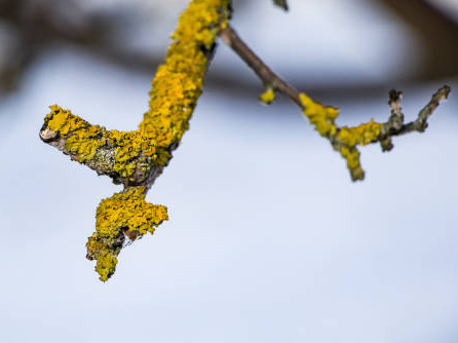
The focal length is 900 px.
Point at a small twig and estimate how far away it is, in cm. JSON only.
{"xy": [259, 65], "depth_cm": 28.0}
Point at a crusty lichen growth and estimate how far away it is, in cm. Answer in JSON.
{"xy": [150, 132], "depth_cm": 29.7}
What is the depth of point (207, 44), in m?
0.294
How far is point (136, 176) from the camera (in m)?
0.298
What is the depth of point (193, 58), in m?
0.296
